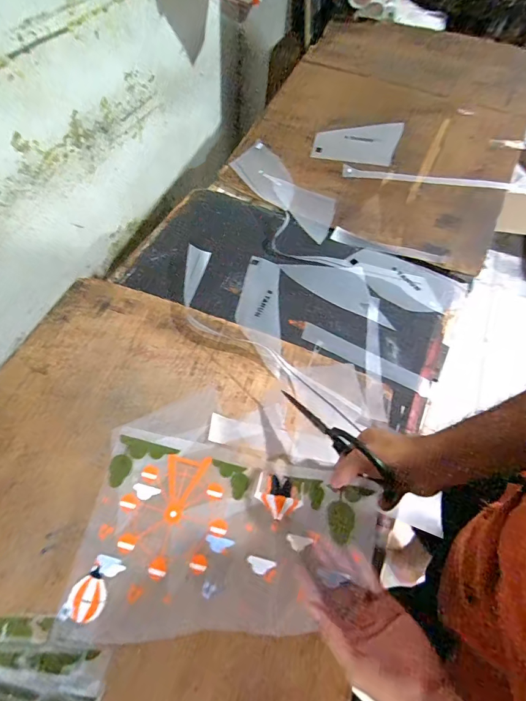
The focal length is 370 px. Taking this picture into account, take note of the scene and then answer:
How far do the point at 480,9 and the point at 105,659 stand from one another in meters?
2.935

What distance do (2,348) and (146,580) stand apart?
2.286ft

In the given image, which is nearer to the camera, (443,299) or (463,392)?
(443,299)

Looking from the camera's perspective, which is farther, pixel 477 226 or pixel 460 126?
pixel 460 126

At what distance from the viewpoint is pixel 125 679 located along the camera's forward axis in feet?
1.423

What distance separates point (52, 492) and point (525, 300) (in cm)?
193.3

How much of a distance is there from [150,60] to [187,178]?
486mm

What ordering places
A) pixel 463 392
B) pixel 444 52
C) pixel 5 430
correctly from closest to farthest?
pixel 5 430 < pixel 444 52 < pixel 463 392

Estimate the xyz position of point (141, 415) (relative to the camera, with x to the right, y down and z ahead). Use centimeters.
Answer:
(-19.6, 9.8, 57.8)

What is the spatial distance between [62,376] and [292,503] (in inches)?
15.66

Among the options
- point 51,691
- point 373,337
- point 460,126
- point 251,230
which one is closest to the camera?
point 51,691

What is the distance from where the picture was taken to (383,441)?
1.537 ft

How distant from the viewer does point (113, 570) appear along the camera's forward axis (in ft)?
1.552

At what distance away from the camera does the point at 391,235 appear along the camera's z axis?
799 mm

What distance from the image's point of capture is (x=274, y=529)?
1.707 feet

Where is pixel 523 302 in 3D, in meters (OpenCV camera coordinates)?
(1.119, -0.230, 1.741)

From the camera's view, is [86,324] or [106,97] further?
[106,97]

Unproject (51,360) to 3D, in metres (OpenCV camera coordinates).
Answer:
(-0.355, 0.014, 0.586)

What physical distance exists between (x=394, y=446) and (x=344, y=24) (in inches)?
48.80

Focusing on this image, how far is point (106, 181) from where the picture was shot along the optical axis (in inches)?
37.25

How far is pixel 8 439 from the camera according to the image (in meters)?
0.520

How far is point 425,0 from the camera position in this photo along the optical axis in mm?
1779

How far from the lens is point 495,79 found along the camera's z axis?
1.171m
